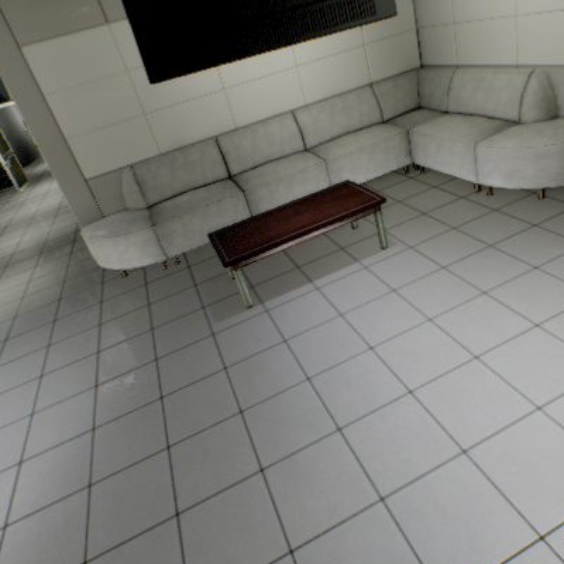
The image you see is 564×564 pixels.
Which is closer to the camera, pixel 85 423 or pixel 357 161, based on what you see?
pixel 85 423

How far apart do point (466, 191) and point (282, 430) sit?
3514 mm

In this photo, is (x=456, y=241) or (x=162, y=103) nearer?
(x=456, y=241)

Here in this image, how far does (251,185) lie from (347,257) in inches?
61.5

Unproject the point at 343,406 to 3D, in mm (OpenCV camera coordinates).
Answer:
(393, 769, 2891)

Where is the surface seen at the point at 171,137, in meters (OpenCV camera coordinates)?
(-1.35, -1.81, 5.51)

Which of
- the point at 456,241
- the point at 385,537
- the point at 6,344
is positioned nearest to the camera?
the point at 385,537

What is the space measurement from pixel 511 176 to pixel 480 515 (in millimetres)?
3319

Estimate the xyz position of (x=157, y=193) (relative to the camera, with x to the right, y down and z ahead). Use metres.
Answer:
(-1.50, -1.09, 5.48)

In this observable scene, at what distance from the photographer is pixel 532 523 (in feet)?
6.67

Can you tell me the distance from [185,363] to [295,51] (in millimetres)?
4112

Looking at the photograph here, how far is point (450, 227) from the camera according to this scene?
4.35 metres

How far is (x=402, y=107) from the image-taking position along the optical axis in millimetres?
6002

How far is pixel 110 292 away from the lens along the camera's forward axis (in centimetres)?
524

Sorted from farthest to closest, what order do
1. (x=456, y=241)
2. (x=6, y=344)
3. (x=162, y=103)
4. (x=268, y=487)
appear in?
(x=162, y=103), (x=6, y=344), (x=456, y=241), (x=268, y=487)

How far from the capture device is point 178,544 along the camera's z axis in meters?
2.46

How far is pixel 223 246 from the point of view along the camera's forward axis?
4.15 meters

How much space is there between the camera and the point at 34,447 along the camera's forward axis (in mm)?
3410

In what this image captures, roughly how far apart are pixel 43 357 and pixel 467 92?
5399 millimetres

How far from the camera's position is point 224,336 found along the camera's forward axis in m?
3.89

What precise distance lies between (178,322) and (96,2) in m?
3.53

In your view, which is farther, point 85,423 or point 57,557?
point 85,423

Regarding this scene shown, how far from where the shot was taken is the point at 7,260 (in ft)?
23.8
